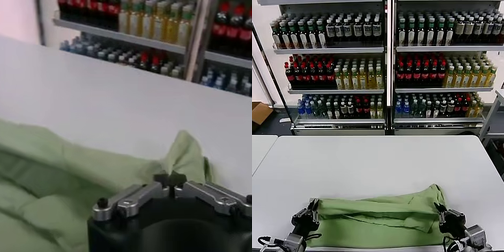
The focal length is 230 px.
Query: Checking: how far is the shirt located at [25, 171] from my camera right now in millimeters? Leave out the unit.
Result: 316
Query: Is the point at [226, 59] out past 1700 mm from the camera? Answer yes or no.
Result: No
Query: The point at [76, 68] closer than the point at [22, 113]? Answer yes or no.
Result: No
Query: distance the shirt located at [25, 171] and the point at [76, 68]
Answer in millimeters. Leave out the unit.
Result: 374
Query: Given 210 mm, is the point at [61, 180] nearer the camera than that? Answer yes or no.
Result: No
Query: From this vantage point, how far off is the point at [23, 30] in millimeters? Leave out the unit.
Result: 2472
